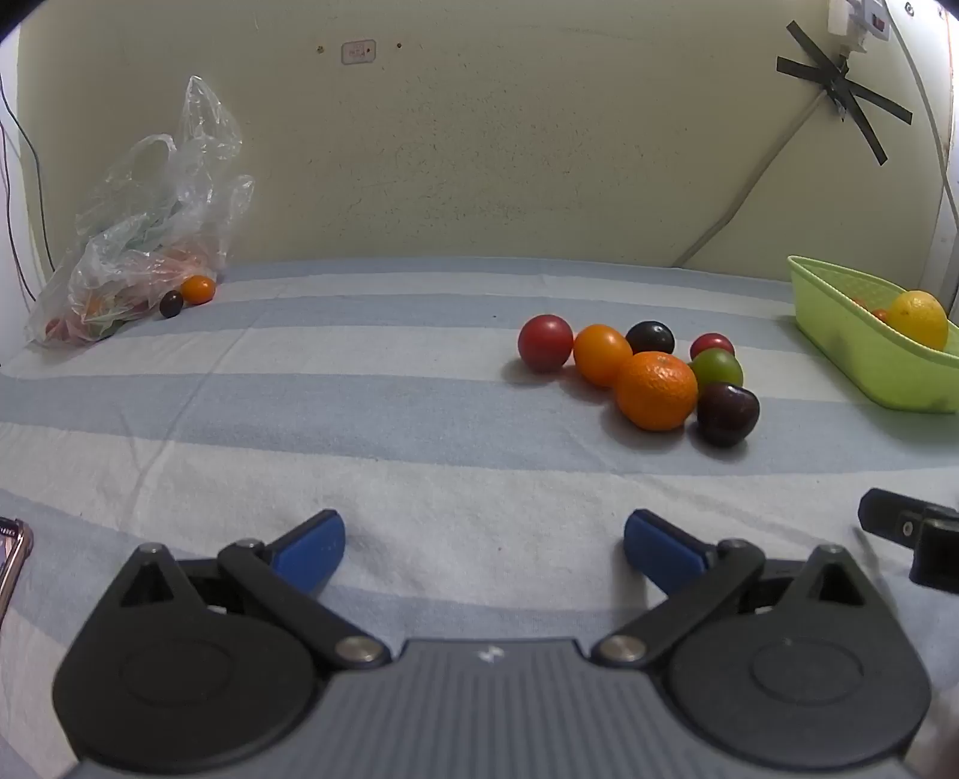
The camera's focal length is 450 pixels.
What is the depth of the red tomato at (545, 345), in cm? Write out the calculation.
True size: about 3.0 cm
Opposite edges: (545, 314), (545, 372)
Size in pixels = 372 - 314 = 58 px
Distance = focal length * true size / size in pixels = 450 * 3.0 / 58 = 23.3 cm
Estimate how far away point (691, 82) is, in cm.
31.4
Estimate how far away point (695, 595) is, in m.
0.072
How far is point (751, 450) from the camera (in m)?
0.187
